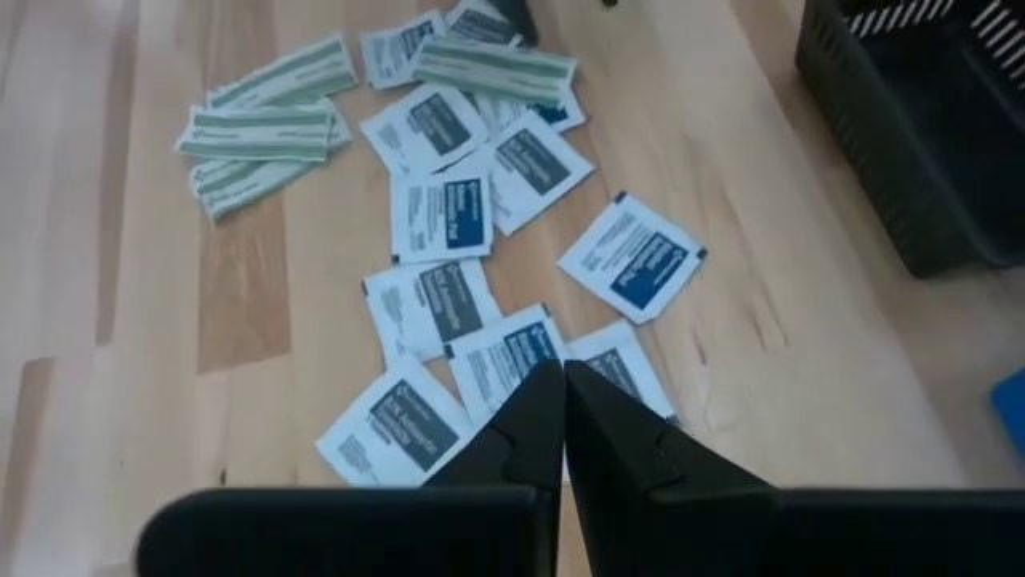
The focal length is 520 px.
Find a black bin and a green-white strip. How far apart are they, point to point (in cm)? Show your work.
Black bin: pixel (908, 63), depth ~ 26.6 cm
Green-white strip: pixel (506, 72), depth ~ 28.7 cm
Difference in the image plane ~ 20.8 cm
Depth difference = 28.7 - 26.6 = 2.1 cm
Total distance = sqrt(difference in the image plane**2 + depth difference**2) = sqrt(20.8**2 + 2.1**2) = 20.9 cm
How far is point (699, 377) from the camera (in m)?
0.221
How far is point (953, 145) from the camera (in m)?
0.247
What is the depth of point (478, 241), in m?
0.250
